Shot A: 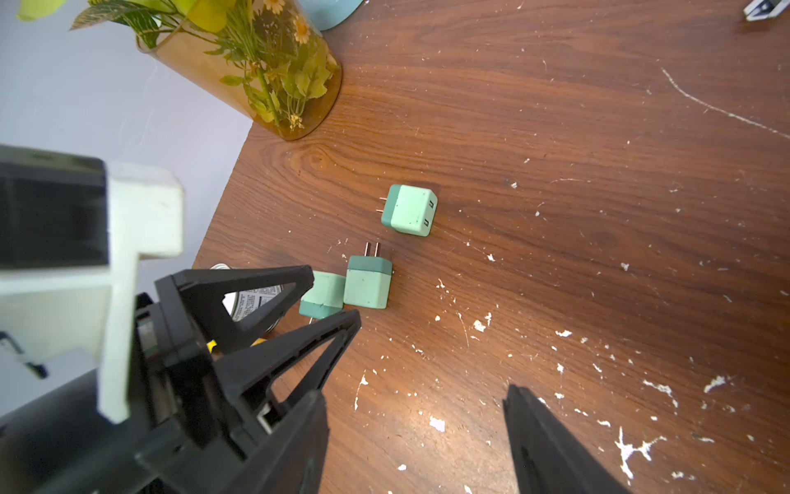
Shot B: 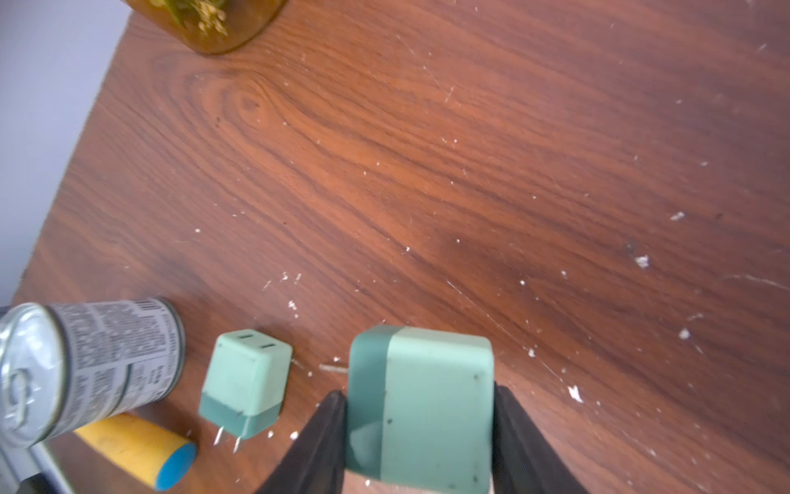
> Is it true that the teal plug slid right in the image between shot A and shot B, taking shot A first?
no
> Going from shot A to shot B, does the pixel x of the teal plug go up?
no
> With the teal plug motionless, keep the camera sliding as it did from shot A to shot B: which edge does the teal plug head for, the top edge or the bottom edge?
the bottom edge
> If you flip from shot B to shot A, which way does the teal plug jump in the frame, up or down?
up
